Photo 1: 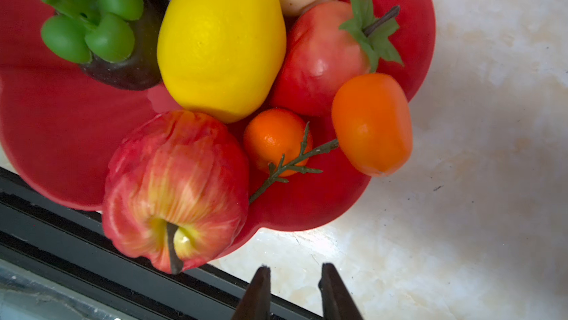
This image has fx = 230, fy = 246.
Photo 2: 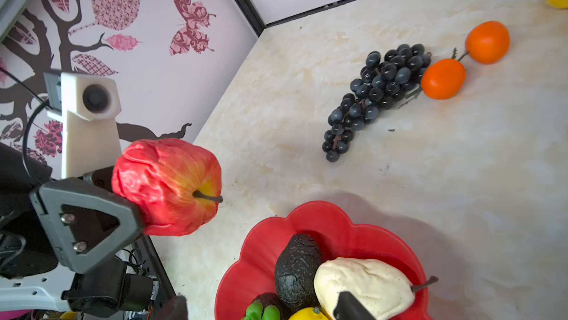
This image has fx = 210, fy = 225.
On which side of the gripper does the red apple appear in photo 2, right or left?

left

